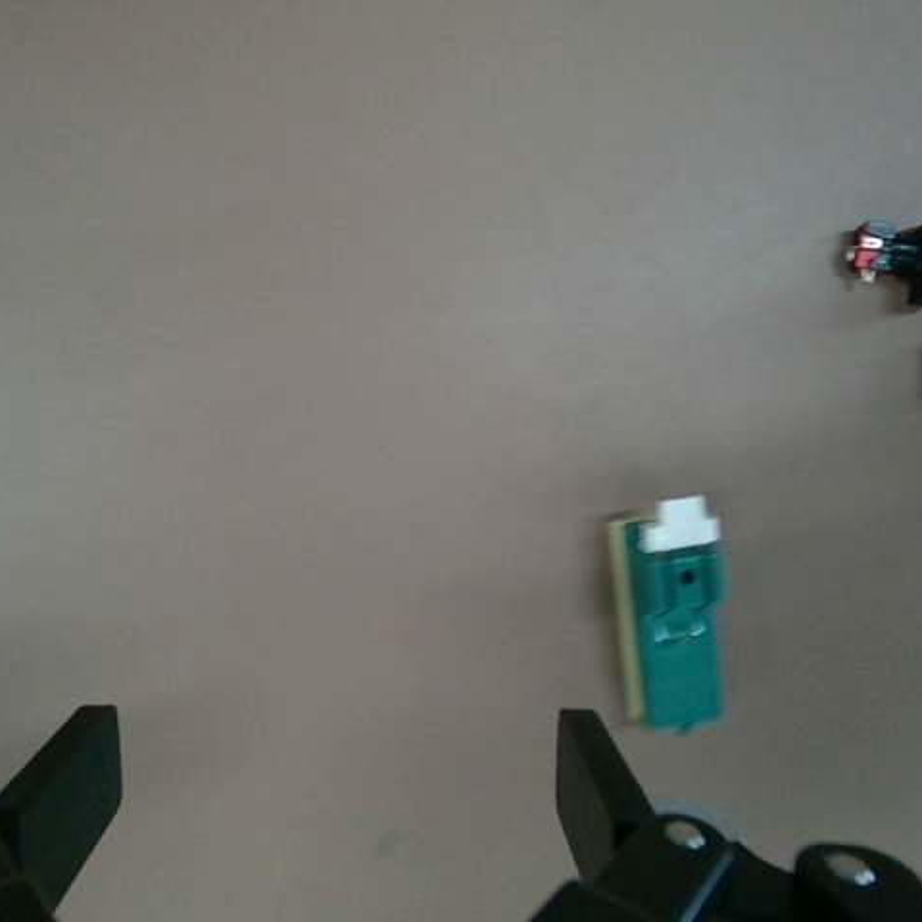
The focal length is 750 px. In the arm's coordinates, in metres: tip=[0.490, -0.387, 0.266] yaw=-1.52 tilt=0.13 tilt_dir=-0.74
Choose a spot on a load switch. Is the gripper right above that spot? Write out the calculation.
Load switch: at (671, 617)
Where the gripper would land: (326, 578)
Error right in the picture ≈ 0.193 m
Error up in the picture ≈ -0.025 m
Picture right, in the arm's axes = (cos(yaw), sin(yaw)) = (cos(-1.52), sin(-1.52)) = (0.051, -0.999)
Picture up, in the arm's axes = (-sin(yaw), cos(yaw)) = (0.999, 0.051)
Move = error right × picture right + error up × picture up = 0.193 × (0.051, -0.999) + (-0.025) × (0.999, 0.051) = (-0.015, -0.194) m
New position = tip + move = (0.490, -0.387) + (-0.015, -0.194) = (0.475, -0.581) m
Distance to move = √((-0.015)² + (-0.194)²) = 0.195 m
Lined up (within 0.02 m)? 0.195 ≥ 0.02, so no
